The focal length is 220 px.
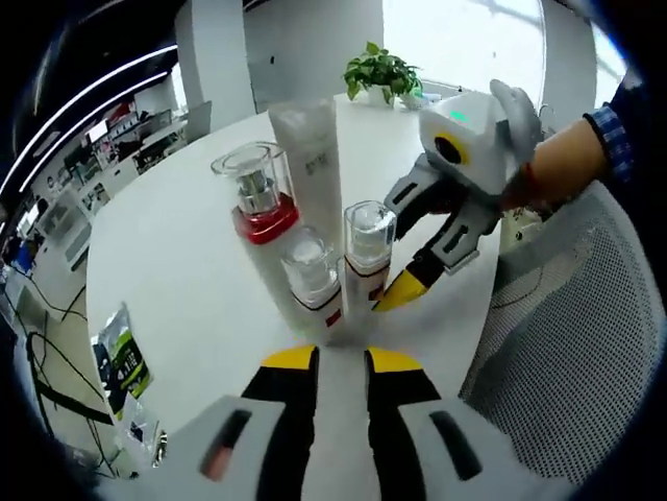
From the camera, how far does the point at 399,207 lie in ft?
0.59

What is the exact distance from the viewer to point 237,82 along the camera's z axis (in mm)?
2021

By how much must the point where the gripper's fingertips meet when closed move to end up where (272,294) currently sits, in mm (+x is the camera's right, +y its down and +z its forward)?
(-51, -14, 49)

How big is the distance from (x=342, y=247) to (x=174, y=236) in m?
0.32

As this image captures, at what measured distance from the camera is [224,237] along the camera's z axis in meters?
0.31

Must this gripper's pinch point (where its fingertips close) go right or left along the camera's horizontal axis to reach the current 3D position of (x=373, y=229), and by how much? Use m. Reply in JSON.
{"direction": "right", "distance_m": 0.024}

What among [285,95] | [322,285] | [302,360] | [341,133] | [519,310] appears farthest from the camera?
[285,95]

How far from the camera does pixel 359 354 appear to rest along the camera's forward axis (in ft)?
0.62

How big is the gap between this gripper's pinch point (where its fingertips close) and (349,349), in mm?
83

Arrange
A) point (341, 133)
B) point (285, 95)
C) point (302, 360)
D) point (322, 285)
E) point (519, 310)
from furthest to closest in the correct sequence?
point (285, 95), point (341, 133), point (519, 310), point (322, 285), point (302, 360)

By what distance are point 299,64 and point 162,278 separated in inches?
129.09

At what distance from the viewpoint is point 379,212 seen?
135mm

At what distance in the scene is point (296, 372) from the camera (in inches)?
3.04

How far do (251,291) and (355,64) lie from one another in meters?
1.19

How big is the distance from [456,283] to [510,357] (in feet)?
0.37

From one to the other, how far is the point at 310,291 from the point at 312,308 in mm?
16

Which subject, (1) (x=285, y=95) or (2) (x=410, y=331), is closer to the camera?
(2) (x=410, y=331)

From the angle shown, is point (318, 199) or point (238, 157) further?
point (318, 199)

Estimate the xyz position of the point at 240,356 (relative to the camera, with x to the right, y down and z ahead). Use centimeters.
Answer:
(-9.8, 10.7, 18.8)

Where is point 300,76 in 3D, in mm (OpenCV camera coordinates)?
(-513, -2433, 2340)

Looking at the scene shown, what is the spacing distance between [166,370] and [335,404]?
19.5 centimetres

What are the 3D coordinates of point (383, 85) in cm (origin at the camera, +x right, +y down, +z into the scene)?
(21.8, -79.1, 81.7)

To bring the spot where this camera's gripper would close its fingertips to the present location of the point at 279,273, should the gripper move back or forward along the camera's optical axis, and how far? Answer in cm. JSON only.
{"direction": "forward", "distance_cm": 2.2}

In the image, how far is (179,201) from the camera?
403 millimetres

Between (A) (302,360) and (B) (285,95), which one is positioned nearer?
(A) (302,360)

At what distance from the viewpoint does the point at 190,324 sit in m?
0.21

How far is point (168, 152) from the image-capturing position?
174.5cm
